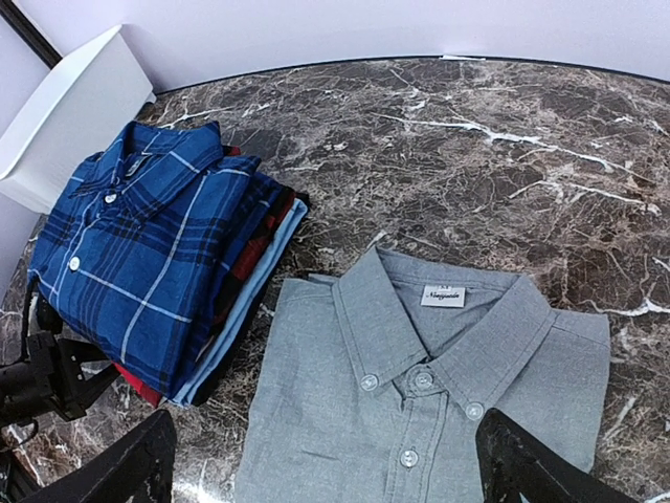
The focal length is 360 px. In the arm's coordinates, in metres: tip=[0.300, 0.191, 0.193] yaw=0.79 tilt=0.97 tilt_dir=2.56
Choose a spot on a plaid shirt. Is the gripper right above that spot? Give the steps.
Plaid shirt: at (147, 252)
Going straight down, the gripper lands at: (390, 431)
Offset right in the image ≈ -0.180 m
Offset up in the image ≈ 0.132 m
Image right, in the arm's axes = (cos(yaw), sin(yaw)) = (cos(0.79), sin(0.79)) = (0.704, 0.710)
Image up, in the arm's axes = (-sin(yaw), cos(yaw)) = (-0.710, 0.704)
Move = offset right × image right + offset up × image up = -0.180 × (0.704, 0.710) + 0.132 × (-0.710, 0.704) = (-0.220, -0.035) m
Goal = tip + move = (0.300, 0.191) + (-0.220, -0.035) = (0.080, 0.156) m
Distance to move = √((-0.220)² + (-0.035)²) = 0.223 m
Lined up (within 0.02 m)? 0.223 ≥ 0.02, so no
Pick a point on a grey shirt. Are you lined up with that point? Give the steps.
Grey shirt: at (419, 398)
Going straight down, the gripper lands at: (390, 431)
Offset right in the image ≈ 0.021 m
Offset up in the image ≈ 0.022 m
Image right, in the arm's axes = (cos(yaw), sin(yaw)) = (cos(0.79), sin(0.79)) = (0.704, 0.710)
Image up, in the arm's axes = (-sin(yaw), cos(yaw)) = (-0.710, 0.704)
Move = offset right × image right + offset up × image up = 0.021 × (0.704, 0.710) + 0.022 × (-0.710, 0.704) = (-0.001, 0.030) m
Goal = tip + move = (0.300, 0.191) + (-0.001, 0.030) = (0.299, 0.221) m
Distance to move = √((-0.001)² + 0.030²) = 0.030 m
Lined up (within 0.02 m)? 0.030 ≥ 0.02, so no
